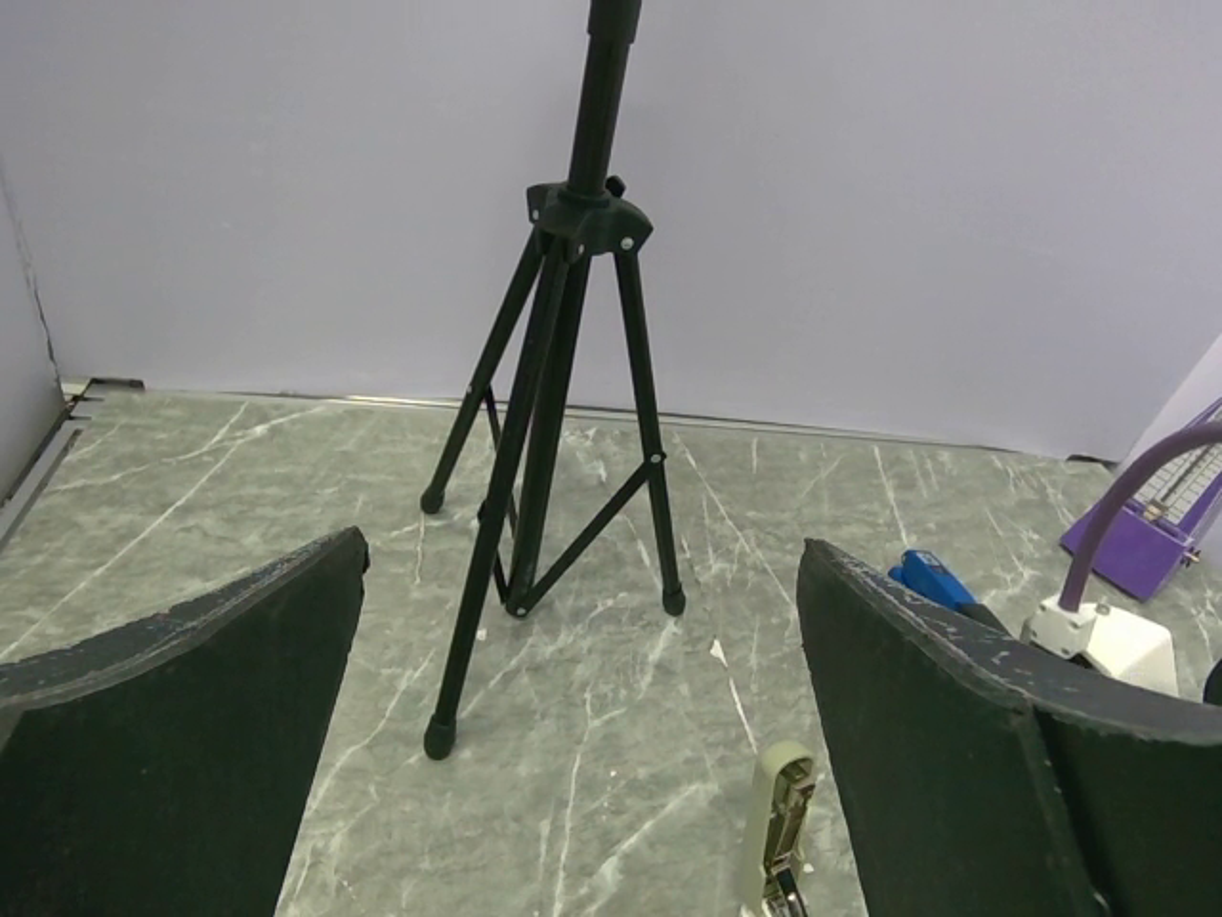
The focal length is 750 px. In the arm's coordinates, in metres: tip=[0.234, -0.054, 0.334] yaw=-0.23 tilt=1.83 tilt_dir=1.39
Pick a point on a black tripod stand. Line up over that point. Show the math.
Black tripod stand: at (583, 220)
Going straight down, the gripper lands: below the picture
Gap right in the picture ≈ -0.006 m
Gap up in the picture ≈ 0.252 m
Picture right, in the arm's axes = (cos(yaw), sin(yaw)) = (cos(-0.23), sin(-0.23)) = (0.974, -0.228)
Picture up, in the arm's axes = (-sin(yaw), cos(yaw)) = (0.228, 0.974)
Move = gap right · picture right + gap up · picture up = -0.006 · (0.974, -0.228) + 0.252 · (0.228, 0.974) = (0.052, 0.247) m
Goal = tip + move = (0.234, -0.054) + (0.052, 0.247) = (0.286, 0.193) m
Length of the move = √(0.052² + 0.247²) = 0.252 m
Lined up already (within 0.02 m)? 0.252 ≥ 0.02, so no
